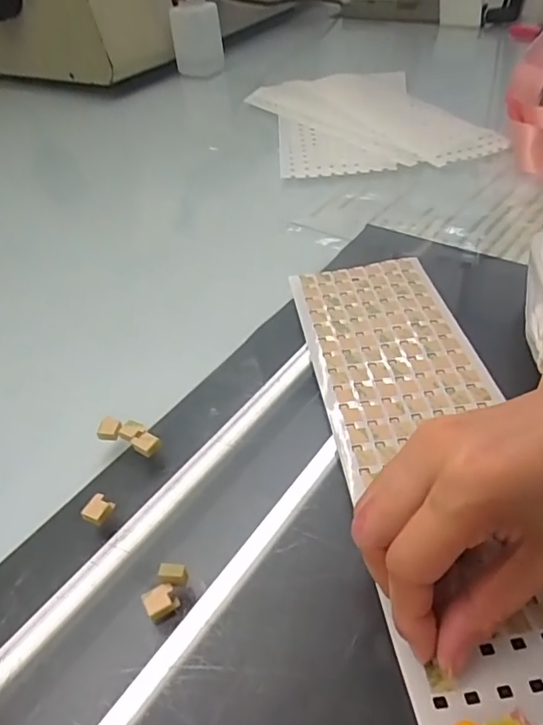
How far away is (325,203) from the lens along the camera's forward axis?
0.48 metres

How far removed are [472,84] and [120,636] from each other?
44.49 inches

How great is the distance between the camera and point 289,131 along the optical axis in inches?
22.89

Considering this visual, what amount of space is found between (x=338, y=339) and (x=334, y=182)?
21.9 centimetres

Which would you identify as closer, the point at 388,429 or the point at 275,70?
the point at 388,429

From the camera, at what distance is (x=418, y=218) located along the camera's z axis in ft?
1.46

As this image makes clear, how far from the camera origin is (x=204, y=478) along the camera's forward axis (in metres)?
1.04

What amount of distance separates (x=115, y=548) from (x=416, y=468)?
909 mm

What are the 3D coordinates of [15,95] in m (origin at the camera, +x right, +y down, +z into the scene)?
(-0.392, -0.409, 0.833)

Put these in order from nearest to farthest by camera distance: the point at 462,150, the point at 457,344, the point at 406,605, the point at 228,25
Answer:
the point at 406,605 < the point at 457,344 < the point at 462,150 < the point at 228,25

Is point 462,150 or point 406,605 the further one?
point 462,150

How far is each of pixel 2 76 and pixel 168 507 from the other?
2.498ft

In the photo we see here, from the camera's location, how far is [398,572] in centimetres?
18.1

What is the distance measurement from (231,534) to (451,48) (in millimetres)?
920

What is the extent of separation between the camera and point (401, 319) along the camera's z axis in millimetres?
345

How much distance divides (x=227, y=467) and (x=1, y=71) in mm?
748

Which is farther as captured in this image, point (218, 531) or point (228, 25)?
point (218, 531)

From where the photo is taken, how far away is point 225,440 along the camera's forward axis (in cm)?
104.0

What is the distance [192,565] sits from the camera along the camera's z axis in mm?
1016

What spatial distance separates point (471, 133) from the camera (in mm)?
531

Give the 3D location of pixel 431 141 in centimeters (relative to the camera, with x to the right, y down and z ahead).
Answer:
(15.4, -21.1, 52.0)

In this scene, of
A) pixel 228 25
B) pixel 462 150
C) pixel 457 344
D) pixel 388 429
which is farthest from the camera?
pixel 228 25

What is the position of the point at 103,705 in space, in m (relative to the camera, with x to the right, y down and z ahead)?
(-0.285, 0.581, 0.890)
